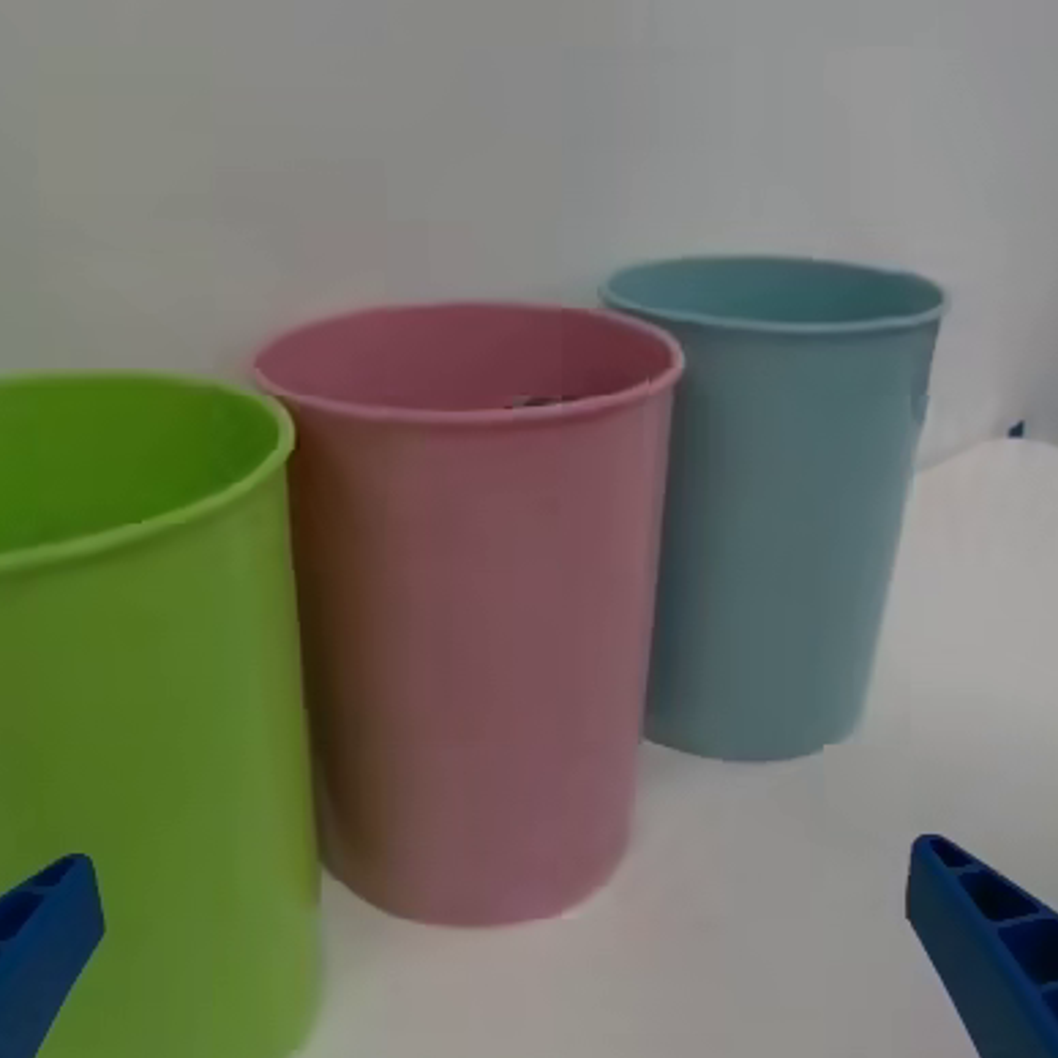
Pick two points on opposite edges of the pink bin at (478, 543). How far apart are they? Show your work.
Real span: about 26.9 cm
Opposite edges: (469, 304), (469, 923)
Apparent span = 923 - 304 = 619 px
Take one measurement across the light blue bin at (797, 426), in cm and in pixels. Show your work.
Real span: about 26.7 cm
Opposite edges: (774, 260), (774, 756)
Apparent span = 756 - 260 = 496 px
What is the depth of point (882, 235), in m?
0.732
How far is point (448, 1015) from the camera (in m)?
0.405
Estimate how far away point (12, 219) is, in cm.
37.6
